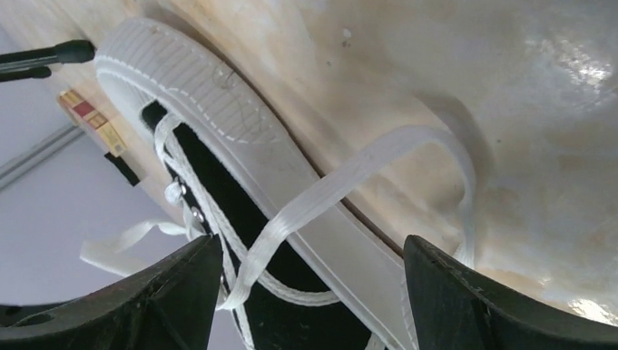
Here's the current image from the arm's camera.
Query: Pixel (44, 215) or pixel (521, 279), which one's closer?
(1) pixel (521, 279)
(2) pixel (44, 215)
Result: 1
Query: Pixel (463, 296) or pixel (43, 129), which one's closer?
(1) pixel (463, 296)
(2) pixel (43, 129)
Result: 1
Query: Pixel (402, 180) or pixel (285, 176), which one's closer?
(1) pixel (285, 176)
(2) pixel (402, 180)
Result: 2
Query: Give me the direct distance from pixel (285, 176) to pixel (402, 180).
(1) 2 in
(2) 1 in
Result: 1
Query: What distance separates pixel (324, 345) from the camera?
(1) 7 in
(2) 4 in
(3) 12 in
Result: 1
